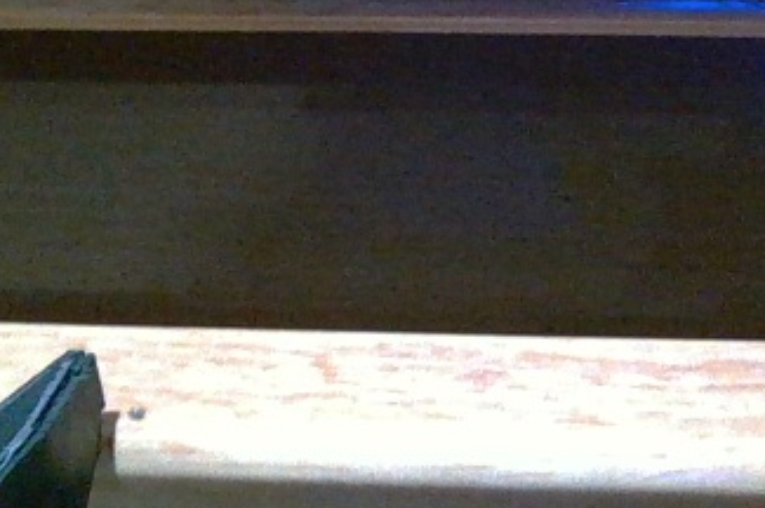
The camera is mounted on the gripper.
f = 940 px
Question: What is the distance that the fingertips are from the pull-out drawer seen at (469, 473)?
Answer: 1.0 centimetres.

